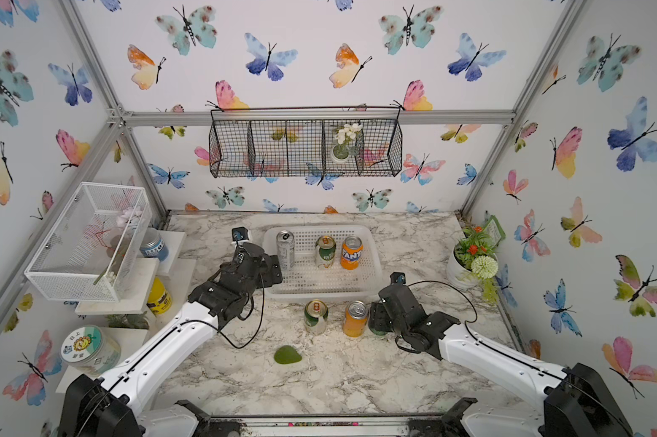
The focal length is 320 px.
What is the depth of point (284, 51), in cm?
84.2
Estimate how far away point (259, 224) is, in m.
1.203
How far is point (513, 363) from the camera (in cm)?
48.6
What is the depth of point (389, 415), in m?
0.802
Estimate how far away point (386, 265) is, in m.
1.083
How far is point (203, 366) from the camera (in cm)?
86.8
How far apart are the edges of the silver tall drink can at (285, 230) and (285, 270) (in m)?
0.141
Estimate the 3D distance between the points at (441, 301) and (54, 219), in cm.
103.8
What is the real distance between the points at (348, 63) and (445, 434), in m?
0.936
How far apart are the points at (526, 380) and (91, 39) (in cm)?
116.9
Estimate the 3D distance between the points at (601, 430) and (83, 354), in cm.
86.9
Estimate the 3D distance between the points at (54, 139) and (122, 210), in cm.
22.3
